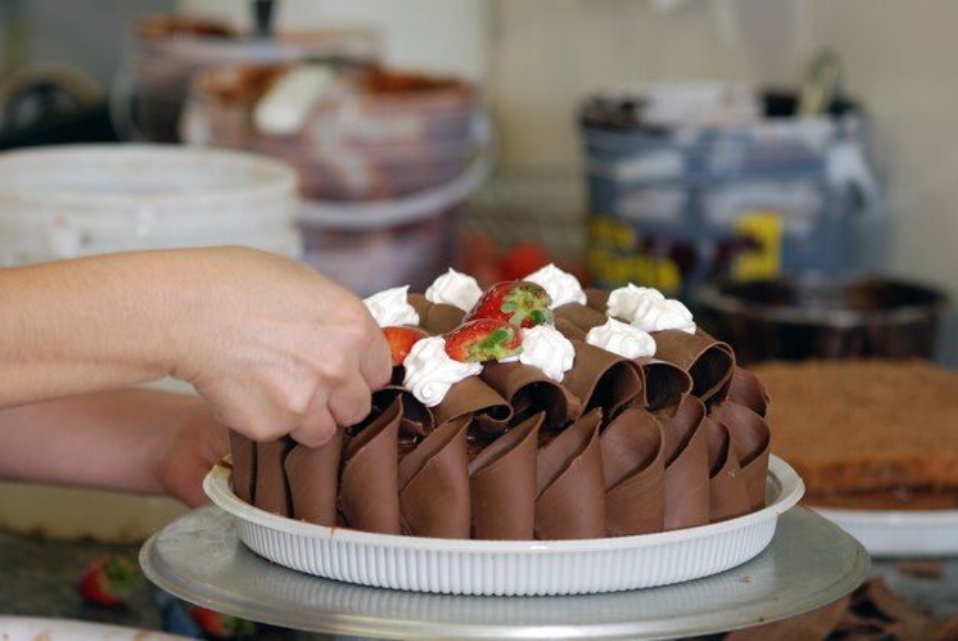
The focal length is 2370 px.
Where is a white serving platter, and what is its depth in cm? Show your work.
Position in the image: (511, 557)
Edges: (250, 548), (764, 548)
Size in pixels = 764 - 250 = 514 px
Actual size ≈ 26.0 cm
Distance from the camera = focal length × actual size / size in pixels = 2370 × 26.0 / 514 = 119.9 cm
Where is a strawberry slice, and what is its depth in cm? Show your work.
Position in the image: (514, 303)
Edges: (475, 305), (551, 303)
Size in pixels = √((551 - 475)² + (305 - 303)²) = 76 px
Actual size ≈ 4.2 cm
Distance from the camera = focal length × actual size / size in pixels = 2370 × 4.2 / 76 = 131.0 cm
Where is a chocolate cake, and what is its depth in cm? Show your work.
Position in the image: (534, 441)
Edges: (236, 473), (764, 413)
Size in pixels = √((764 - 236)² + (473 - 413)²) = 531 px
Actual size ≈ 27.7 cm
Distance from the camera = focal length × actual size / size in pixels = 2370 × 27.7 / 531 = 123.6 cm
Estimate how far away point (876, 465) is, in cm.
164.5
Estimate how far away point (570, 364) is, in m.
1.253
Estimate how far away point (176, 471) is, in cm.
151.0
